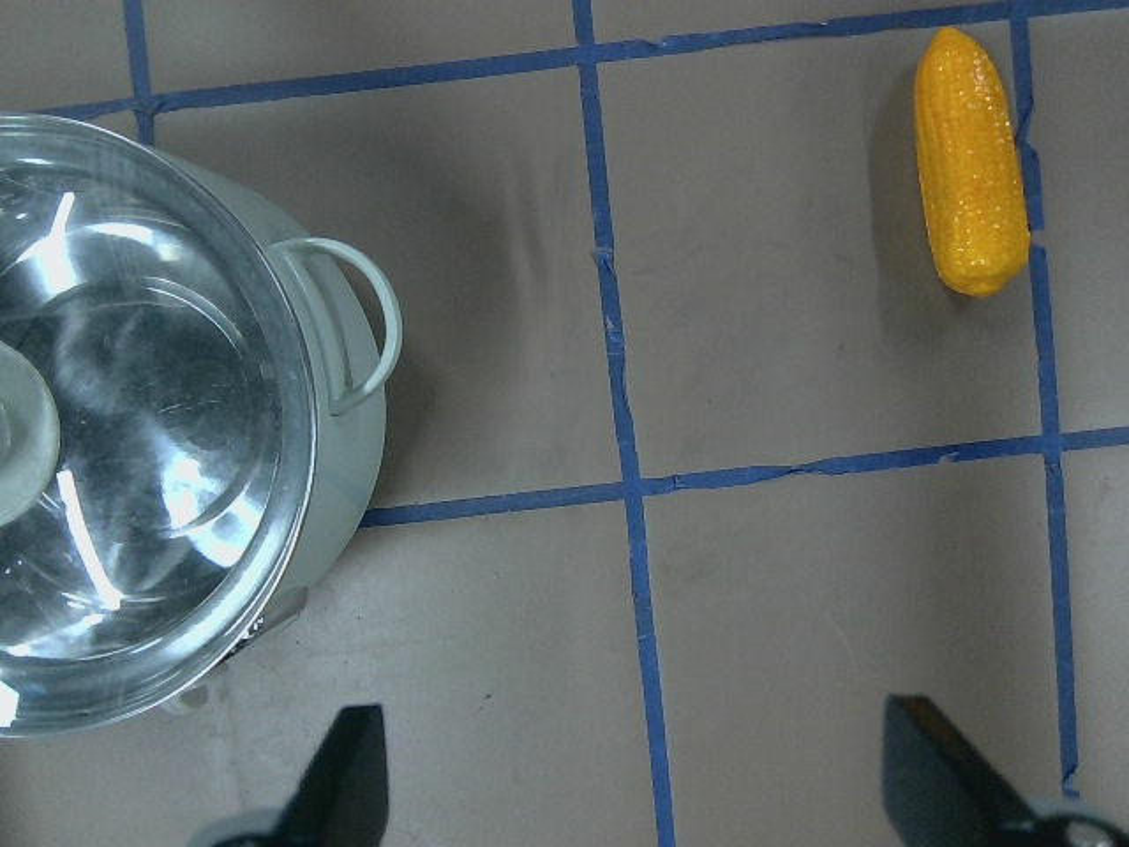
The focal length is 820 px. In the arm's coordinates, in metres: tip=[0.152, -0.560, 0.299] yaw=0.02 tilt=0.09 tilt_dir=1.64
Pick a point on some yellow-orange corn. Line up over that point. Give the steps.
Yellow-orange corn: at (965, 149)
Spot straight below the gripper: (594, 523)
Offset right in the image: about 0.191 m
Offset up in the image: about 0.193 m
Image right, in the arm's axes = (cos(yaw), sin(yaw)) = (cos(0.02), sin(0.02)) = (1.000, 0.020)
Image up, in the arm's axes = (-sin(yaw), cos(yaw)) = (-0.020, 1.000)
Move = offset right * image right + offset up * image up = 0.191 * (1.000, 0.020) + 0.193 * (-0.020, 1.000) = (0.187, 0.197) m
Target = tip + move = (0.152, -0.560) + (0.187, 0.197) = (0.339, -0.363) m
Length of the move = sqrt(0.187^2 + 0.197^2) = 0.272 m
Lined up before the move (within 0.02 m)? 0.272 >= 0.02, so no
